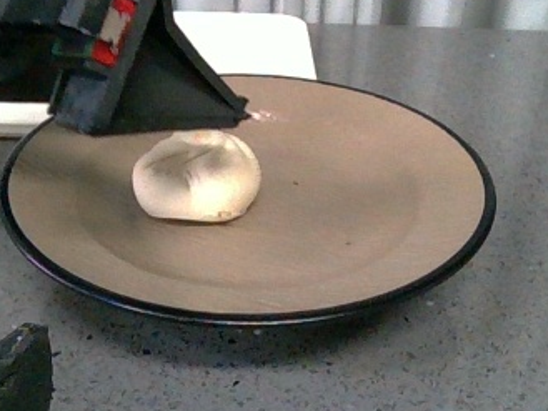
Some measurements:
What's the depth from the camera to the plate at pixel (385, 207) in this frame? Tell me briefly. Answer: Maybe 320 millimeters.
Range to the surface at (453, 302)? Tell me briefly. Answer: Somewhere near 305 millimeters.
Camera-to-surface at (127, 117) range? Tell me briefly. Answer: 248 millimeters from the camera.
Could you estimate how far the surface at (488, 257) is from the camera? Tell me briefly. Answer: About 338 millimeters.
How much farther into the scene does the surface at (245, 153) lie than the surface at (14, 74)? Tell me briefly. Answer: The surface at (245, 153) is farther by 71 millimeters.
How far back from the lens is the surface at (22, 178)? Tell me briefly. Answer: The camera is 285 millimeters from the surface at (22, 178).
